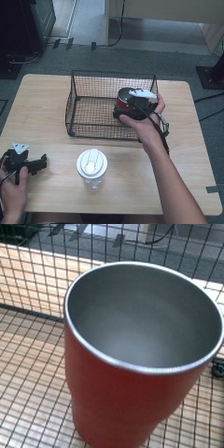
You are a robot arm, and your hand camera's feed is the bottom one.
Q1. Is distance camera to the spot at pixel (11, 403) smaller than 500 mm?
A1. Yes.

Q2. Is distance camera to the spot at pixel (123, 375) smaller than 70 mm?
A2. No.

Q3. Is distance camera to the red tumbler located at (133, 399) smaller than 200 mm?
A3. Yes.

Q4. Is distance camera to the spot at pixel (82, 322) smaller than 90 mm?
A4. No.

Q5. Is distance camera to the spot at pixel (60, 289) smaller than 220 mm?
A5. No.

